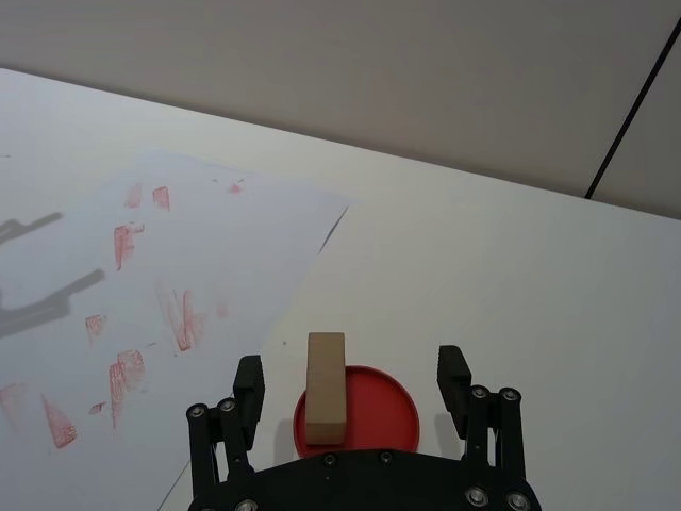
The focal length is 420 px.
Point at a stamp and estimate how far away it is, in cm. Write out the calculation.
Pixel: (327, 389)
Opposite edges: (326, 332), (326, 445)
Apparent span = 445 - 332 = 113 px
Actual span: about 5.5 cm
Depth = focal length * actual span / apparent span = 420 * 5.5 / 113 = 20.4 cm
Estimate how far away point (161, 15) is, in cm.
38.9
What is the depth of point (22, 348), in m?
0.250
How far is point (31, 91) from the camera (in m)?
0.469
